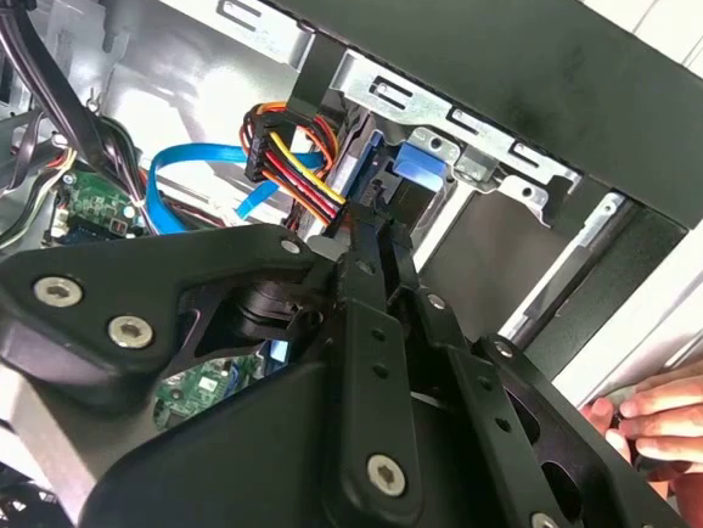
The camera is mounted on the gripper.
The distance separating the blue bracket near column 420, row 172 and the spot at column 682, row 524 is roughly 111 millimeters.
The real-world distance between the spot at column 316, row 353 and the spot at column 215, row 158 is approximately 126 millimeters.
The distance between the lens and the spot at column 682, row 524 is 89 millimeters.
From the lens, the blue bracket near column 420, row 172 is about 158 millimeters away.
